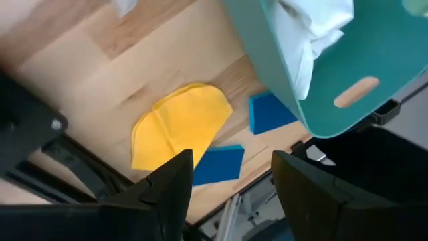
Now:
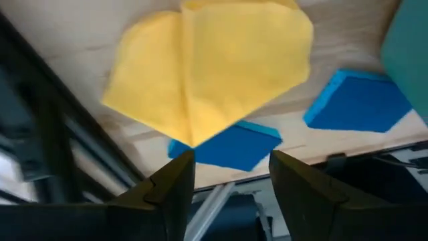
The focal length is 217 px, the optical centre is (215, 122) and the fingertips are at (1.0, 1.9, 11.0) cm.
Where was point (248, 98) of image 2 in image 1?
[205, 133]
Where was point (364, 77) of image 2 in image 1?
[263, 96]
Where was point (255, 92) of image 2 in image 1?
[207, 129]
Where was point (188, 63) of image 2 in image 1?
[166, 130]
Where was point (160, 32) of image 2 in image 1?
[147, 123]
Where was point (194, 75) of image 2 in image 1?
[171, 135]
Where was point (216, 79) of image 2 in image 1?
[183, 132]
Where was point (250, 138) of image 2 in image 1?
[224, 156]
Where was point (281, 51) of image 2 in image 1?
[209, 105]
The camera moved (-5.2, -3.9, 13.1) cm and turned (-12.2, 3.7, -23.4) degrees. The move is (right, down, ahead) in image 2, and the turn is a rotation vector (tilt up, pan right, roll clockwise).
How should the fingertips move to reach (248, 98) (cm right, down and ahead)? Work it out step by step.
In image 1: (205, 133)
Lens distortion: small
Corrected for the turn = (205, 133) rotated by (12.2, -3.7, 23.4) degrees = (197, 80)
Shift in x = 197 - 248 = -51 px
Pixels from centre = 197 - 215 = -18 px
Depth = (focal length * move right - pixels from centre * move ahead) / shift = (217 * (-5.2) - (-18) * 13.1) / (-51) = (-1128.4 - (-235.8)) / (-51) = -892.6 / (-51) = 17.5 cm
Right of the camera = (x - centre x) * depth / focal length = (248 - 215) * 17.5 / 217 = 2.7 cm
Down from the camera = (y - centre y) * depth / focal length = (98 - 122) * 17.5 / 217 = -1.9 cm
From the fingertips = (right, down, depth) - fingertips = (2.7, -1.9, 17.5) - (1.0, 1.9, 11.0) = (1.7, -3.8, 6.5) cm
Between the fingers? no
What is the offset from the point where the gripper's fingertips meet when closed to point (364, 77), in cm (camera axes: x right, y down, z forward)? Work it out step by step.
In image 1: (263, 96)
Lens distortion: small
Corrected for the turn = (263, 96) rotated by (12.2, -3.7, 23.4) degrees = (266, 69)
Shift in x = 266 - 364 = -98 px
Pixels from centre = 266 - 215 = 51 px
Depth = (focal length * move right - pixels from centre * move ahead) / shift = (217 * (-5.2) - 51 * 13.1) / (-98) = (-1128.4 - 668.1) / (-98) = -1796.5 / (-98) = 18.3 cm
Right of the camera ~ 12.7 cm
Down from the camera ~ -3.8 cm
From the fingertips = (right, down, depth) - fingertips = (12.7, -3.8, 18.3) - (1.0, 1.9, 11.0) = (11.7, -5.7, 7.3) cm
Between the fingers? no
